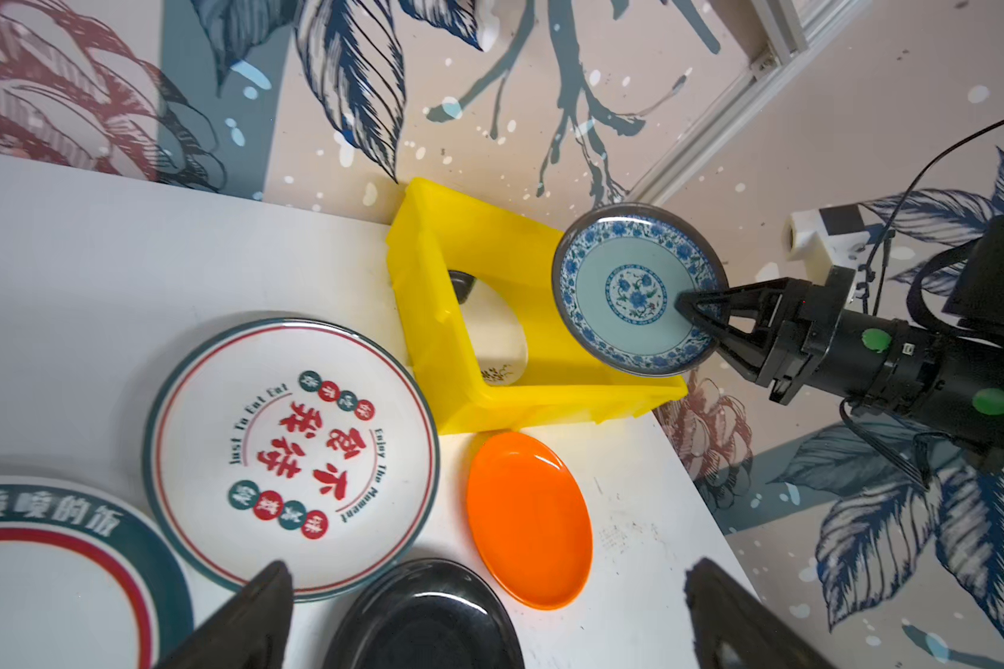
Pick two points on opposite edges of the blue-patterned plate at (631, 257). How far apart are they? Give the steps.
Physical size ≈ 14.1 cm
Edge pixels: (621, 370), (652, 207)
Apparent size = √((652 - 621)² + (370 - 207)²) = 166 px
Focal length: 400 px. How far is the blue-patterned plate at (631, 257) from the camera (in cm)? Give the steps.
Depth = focal length · physical size / apparent size = 400 · 14.1 / 166 = 34.0 cm
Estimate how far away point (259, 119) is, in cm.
37.1
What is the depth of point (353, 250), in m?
0.448
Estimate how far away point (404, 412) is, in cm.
36.1
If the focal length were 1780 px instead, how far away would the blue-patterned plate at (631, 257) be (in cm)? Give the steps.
Depth = focal length · physical size / apparent size = 1780 · 14.1 / 166 = 151.2 cm
